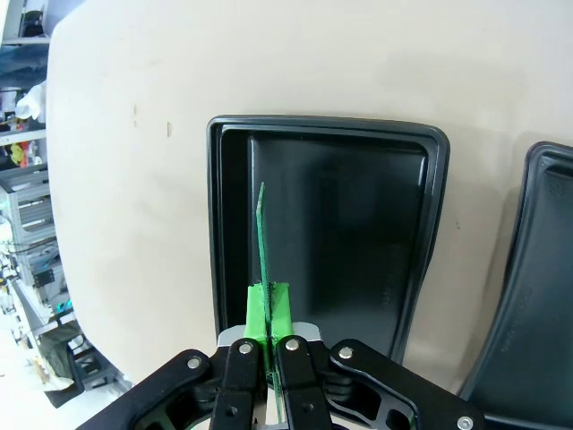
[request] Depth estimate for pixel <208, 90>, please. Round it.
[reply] In this image, the depth of pixel <208, 90> is roughly 9 inches.
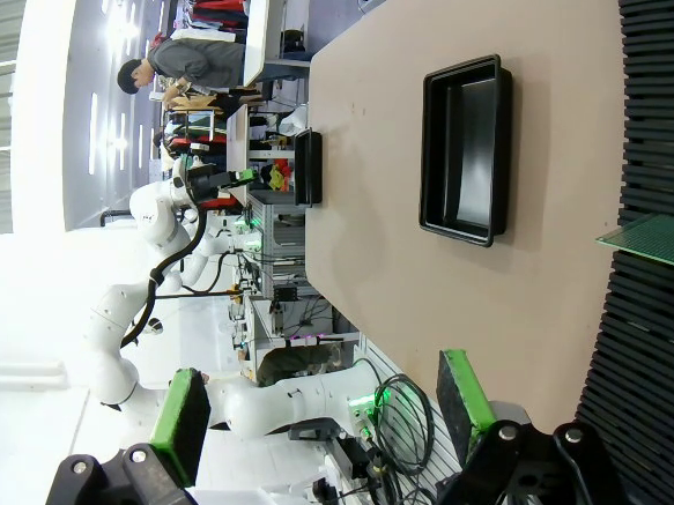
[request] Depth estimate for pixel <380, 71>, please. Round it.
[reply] In this image, the depth of pixel <380, 71> is roughly 25 inches.
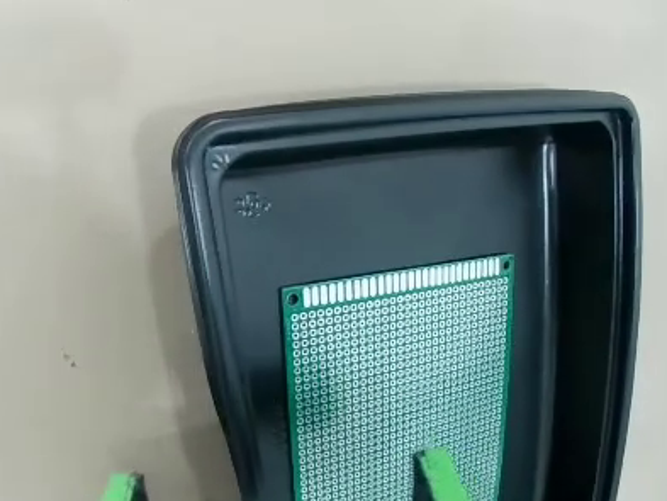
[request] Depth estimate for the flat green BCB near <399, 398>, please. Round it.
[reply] In this image, the depth of the flat green BCB near <399, 398> is roughly 7 inches.
